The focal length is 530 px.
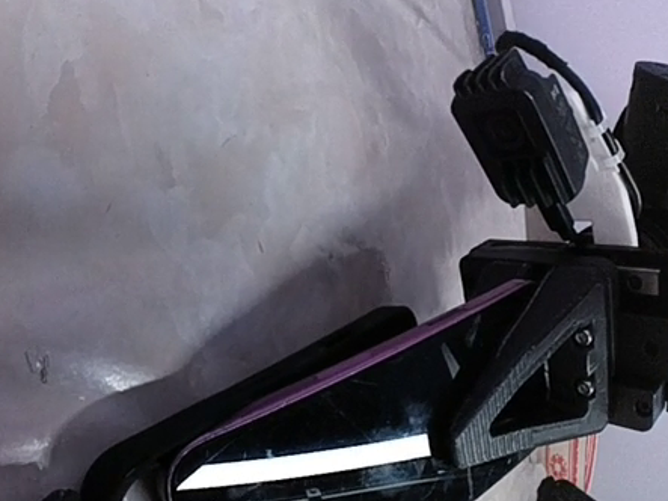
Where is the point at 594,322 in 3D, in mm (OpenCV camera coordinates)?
(92, 25, 171)

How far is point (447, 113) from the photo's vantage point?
30.2 cm

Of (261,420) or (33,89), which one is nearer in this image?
(33,89)

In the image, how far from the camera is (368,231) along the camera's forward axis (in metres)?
0.207

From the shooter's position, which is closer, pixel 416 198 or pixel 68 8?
pixel 68 8

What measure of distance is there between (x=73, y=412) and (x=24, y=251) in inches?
1.35

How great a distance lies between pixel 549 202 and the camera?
179 mm

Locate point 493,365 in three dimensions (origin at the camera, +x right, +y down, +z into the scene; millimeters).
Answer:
(51, 36, 162)

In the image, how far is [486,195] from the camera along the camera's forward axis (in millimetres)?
361

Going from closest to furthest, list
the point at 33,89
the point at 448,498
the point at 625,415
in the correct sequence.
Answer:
the point at 33,89, the point at 448,498, the point at 625,415

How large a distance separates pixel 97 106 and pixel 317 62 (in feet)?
0.321

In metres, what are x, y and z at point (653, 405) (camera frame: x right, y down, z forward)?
(0.121, 0.057, 0.171)

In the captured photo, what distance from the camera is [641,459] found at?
1.879ft

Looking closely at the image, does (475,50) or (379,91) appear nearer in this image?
(379,91)

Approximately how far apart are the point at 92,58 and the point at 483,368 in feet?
0.467

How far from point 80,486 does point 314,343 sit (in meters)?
0.089

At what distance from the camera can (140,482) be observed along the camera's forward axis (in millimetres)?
103

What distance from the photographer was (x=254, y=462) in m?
0.115

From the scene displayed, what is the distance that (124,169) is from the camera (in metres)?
0.113

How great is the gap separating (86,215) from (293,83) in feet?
0.300

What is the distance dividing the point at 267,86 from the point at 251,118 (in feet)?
0.048

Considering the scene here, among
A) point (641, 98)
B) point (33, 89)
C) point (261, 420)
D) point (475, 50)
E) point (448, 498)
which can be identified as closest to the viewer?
point (33, 89)

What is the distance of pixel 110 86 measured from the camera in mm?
110
